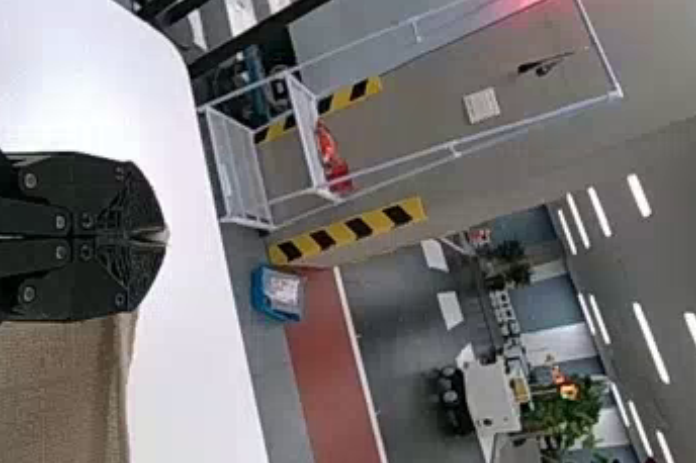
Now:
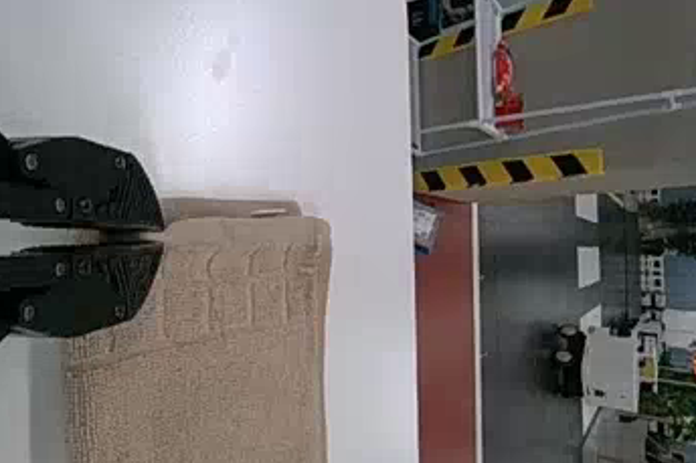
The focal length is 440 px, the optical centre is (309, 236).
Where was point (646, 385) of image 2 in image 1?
[524, 405]
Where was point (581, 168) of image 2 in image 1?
[408, 216]
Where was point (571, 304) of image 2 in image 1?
[445, 347]
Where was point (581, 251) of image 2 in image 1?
[441, 297]
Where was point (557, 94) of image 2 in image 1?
[374, 158]
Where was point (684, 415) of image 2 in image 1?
[560, 422]
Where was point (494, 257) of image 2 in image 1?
[365, 315]
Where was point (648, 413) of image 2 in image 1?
[533, 430]
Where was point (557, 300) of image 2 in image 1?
[432, 345]
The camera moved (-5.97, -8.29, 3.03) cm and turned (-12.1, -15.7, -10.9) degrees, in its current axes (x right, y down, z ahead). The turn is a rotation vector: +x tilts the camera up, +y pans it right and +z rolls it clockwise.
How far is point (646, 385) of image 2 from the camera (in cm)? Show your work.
In image 1: (524, 405)
Lens distortion: small
With the camera's turn undone = (524, 405) rotated by (12.1, 15.7, 10.9) degrees = (642, 378)
Parallax in y = 378 - 385 = -7 px, too small to triangulate
Estimated depth: about 696.4 cm
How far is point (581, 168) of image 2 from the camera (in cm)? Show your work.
In image 1: (408, 216)
Lens distortion: small
With the camera's turn undone = (408, 216) rotated by (12.1, 15.7, 10.9) degrees = (564, 148)
Parallax in y = 148 - 168 = -20 px
Pixels from centre = 148 - 236 = -88 px
Depth = (focal length * move down - pixels from centre * move ahead) / parallax = (440 * (-8.29) - (-88) * 3.03) / (-20) = (-3647.6 - (-266.64)) / (-20) = -3380.96 / (-20) = 169.0 cm
